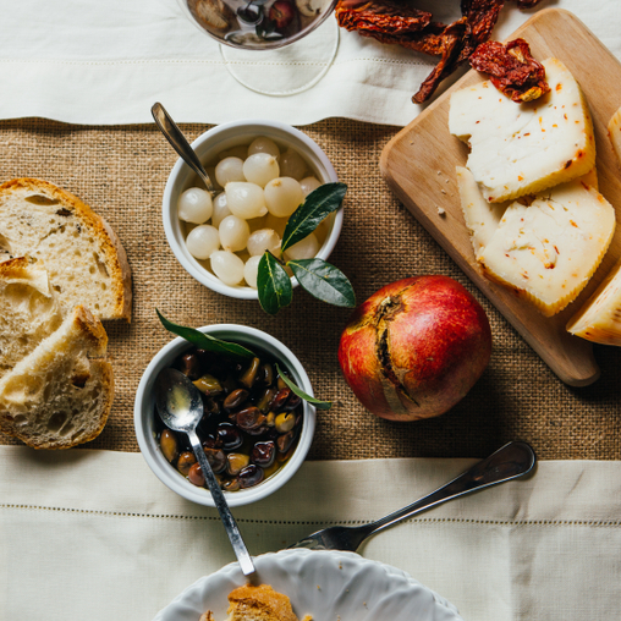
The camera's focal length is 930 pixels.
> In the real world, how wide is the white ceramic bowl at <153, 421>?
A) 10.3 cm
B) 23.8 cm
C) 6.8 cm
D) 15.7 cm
A
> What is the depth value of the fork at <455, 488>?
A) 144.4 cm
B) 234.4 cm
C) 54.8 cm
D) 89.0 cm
C
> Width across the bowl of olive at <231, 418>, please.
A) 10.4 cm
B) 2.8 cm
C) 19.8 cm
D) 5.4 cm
A
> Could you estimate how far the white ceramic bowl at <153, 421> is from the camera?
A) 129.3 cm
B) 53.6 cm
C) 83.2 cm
B
